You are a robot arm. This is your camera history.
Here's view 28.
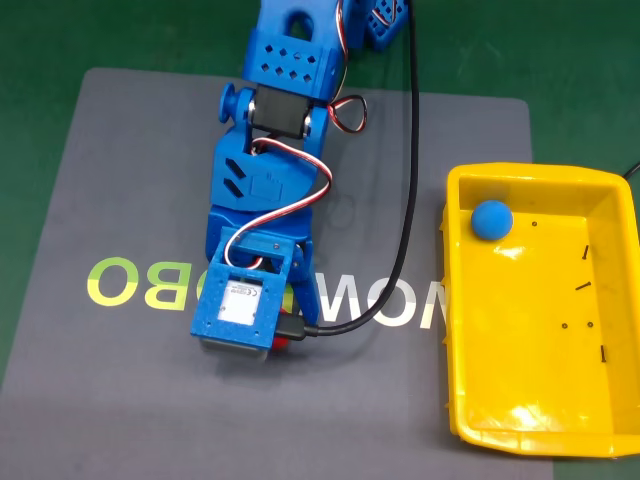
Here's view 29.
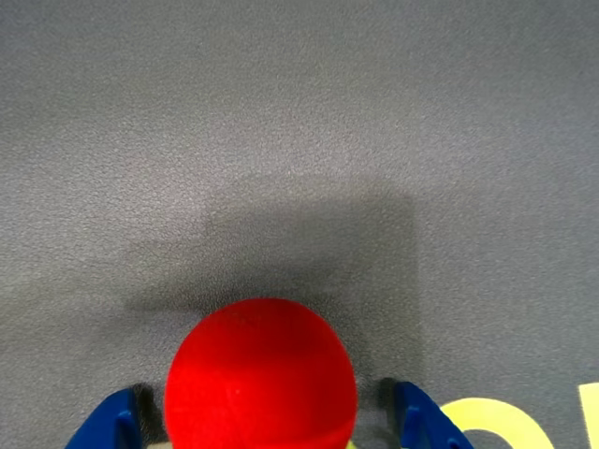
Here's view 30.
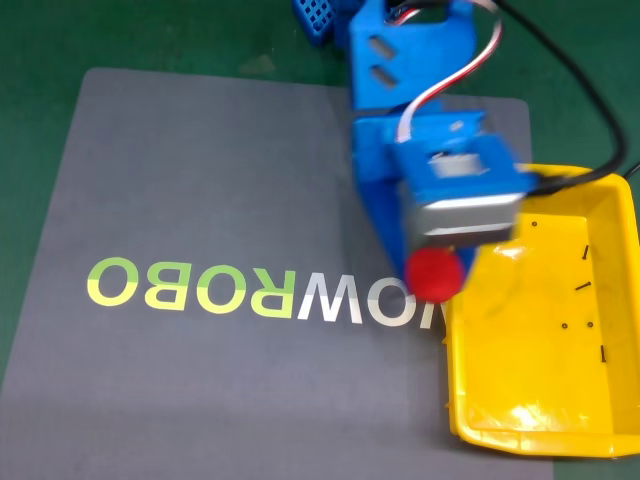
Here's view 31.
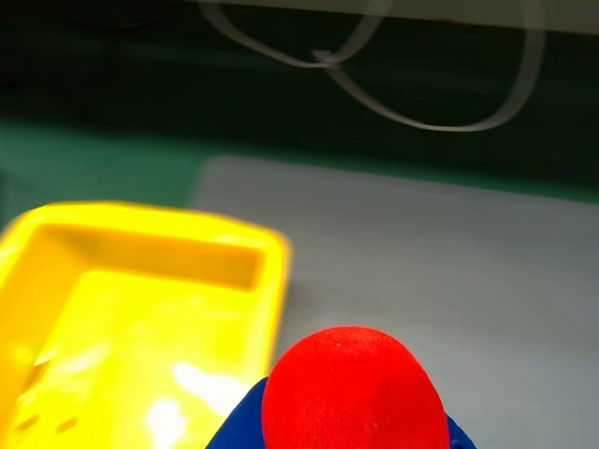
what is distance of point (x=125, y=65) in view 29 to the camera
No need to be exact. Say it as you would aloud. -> Thirteen centimetres
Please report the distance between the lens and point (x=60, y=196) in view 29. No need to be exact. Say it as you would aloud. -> Twelve centimetres
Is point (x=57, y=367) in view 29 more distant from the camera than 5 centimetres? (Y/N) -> Y
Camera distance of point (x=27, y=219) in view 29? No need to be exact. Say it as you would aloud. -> Twelve centimetres
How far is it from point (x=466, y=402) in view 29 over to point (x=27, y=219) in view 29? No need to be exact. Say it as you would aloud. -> Seventeen centimetres
